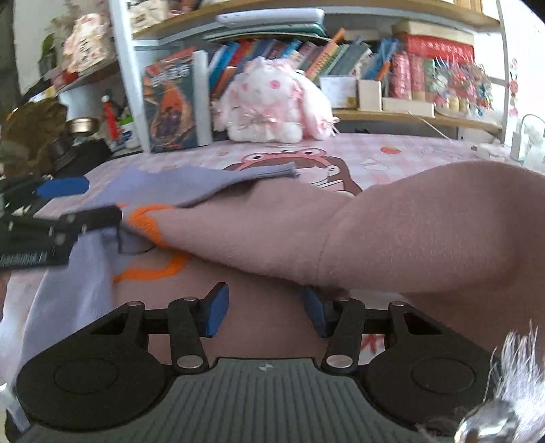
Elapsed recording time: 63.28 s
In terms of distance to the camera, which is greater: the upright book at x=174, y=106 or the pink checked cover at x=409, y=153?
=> The upright book.
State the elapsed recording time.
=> 63.28 s
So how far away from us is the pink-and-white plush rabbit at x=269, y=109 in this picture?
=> Approx. 44.1 centimetres.
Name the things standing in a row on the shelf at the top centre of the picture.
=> books
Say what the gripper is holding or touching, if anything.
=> a dusty-pink piece of fabric
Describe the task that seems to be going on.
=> handling or folding a garment
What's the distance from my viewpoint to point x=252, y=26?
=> Approx. 42.8 centimetres.
